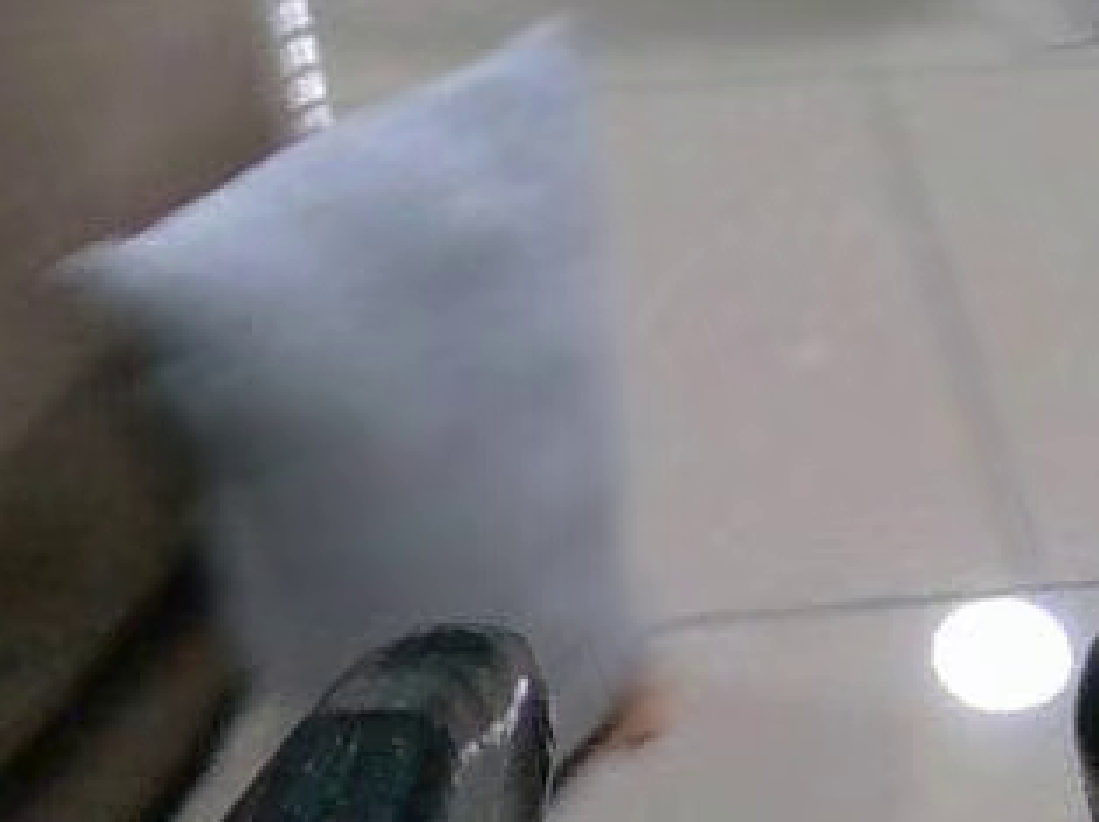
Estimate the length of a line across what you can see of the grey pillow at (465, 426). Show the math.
Real size ≈ 19.7 cm
Endpoints: (209, 540), (606, 365)
Size in pixels = √((606 − 209)² + (540 − 365)²) = 434 px
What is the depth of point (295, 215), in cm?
57.1
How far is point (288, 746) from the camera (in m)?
0.078
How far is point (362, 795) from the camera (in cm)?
7.2
